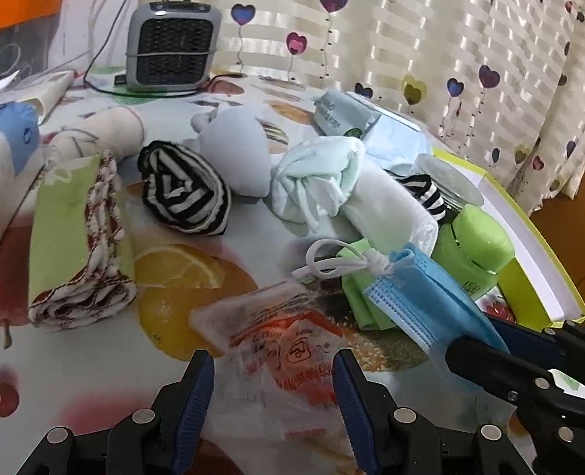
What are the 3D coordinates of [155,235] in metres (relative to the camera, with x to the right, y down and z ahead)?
(-0.082, -0.003, 0.170)

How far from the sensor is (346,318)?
0.166 metres

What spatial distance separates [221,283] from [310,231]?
7.9 centimetres

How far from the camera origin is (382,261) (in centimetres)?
12.0

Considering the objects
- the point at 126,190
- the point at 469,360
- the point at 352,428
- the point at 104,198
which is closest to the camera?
the point at 352,428

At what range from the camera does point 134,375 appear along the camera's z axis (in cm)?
10.8

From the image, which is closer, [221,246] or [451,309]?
[451,309]

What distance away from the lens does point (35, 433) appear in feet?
0.233

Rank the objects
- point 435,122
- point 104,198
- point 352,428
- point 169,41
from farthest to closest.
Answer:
point 435,122 → point 169,41 → point 104,198 → point 352,428

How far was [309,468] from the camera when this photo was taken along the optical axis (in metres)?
0.100

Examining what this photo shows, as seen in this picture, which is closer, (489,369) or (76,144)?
(489,369)

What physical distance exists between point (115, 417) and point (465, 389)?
15.9 centimetres

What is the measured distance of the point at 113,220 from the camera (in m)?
0.126

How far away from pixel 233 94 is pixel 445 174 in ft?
1.032

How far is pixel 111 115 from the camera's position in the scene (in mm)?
186

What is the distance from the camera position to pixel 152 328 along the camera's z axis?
128 mm

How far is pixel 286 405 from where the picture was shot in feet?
0.362

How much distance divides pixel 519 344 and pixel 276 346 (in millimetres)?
122

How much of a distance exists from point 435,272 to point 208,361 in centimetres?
9.6

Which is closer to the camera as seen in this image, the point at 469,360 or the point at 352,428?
the point at 352,428

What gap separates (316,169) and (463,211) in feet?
0.352

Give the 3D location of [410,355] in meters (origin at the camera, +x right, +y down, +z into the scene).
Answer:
(0.071, 0.067, 0.159)

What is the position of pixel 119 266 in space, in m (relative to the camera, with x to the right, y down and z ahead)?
(-0.073, 0.011, 0.113)
